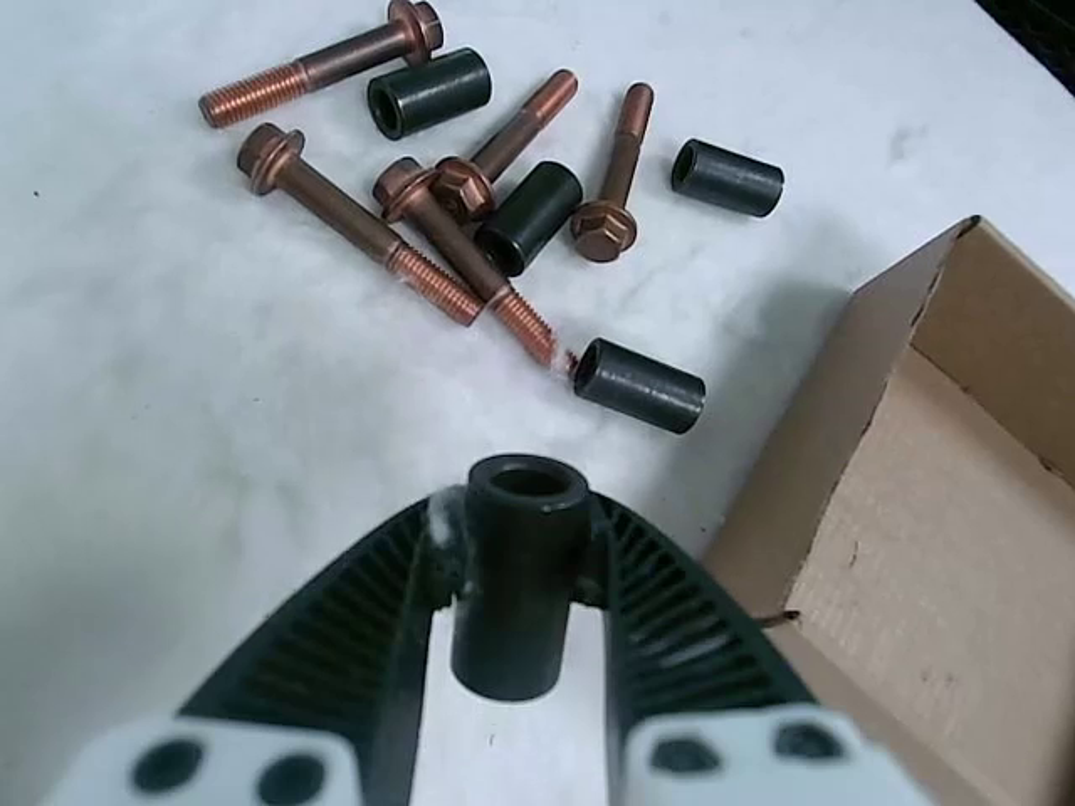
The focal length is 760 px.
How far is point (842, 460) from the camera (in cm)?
19.5
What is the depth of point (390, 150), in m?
0.23
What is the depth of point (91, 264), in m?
0.19
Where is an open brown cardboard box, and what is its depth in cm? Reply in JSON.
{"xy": [941, 506], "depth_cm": 26.3}
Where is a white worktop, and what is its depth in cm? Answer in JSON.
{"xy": [153, 387], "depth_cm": 18.3}
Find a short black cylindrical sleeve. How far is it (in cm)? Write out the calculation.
Pixel: (516, 588)
Endpoints: (514, 700), (535, 456)
Apparent size = √((535 − 514)² + (700 − 456)²) = 245 px
True size ≈ 4.0 cm
Depth = focal length × true size ÷ apparent size = 760 × 4.0 ÷ 245 = 12.4 cm
